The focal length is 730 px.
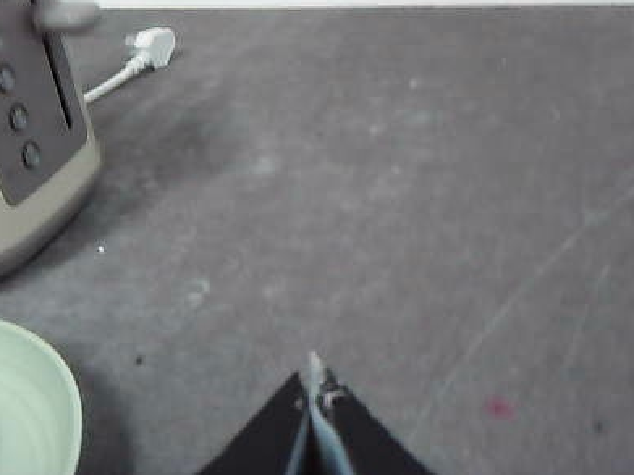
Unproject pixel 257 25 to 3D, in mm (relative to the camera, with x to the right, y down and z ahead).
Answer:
(-59, -212, 731)

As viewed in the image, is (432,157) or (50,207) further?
(432,157)

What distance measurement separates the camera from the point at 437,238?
397mm

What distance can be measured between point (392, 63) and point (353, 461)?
550mm

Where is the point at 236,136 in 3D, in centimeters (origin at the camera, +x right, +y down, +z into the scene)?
(-5.8, -7.3, 52.4)

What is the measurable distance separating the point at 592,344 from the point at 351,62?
0.373 metres

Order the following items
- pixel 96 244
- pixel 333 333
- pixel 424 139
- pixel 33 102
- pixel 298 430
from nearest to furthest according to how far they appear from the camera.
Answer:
pixel 298 430
pixel 333 333
pixel 33 102
pixel 96 244
pixel 424 139

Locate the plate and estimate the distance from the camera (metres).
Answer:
(28, 399), 0.307 metres

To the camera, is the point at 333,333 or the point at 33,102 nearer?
the point at 333,333

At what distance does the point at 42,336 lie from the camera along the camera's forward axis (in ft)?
1.168

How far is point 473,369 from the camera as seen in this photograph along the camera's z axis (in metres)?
0.313

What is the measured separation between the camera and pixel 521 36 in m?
0.642

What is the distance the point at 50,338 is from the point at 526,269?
0.779ft

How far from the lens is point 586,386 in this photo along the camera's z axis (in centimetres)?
30.0

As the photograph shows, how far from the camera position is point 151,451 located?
29.1 centimetres

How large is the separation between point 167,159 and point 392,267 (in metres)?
0.202

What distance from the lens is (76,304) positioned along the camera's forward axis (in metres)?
0.375

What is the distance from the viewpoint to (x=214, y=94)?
23.30 inches
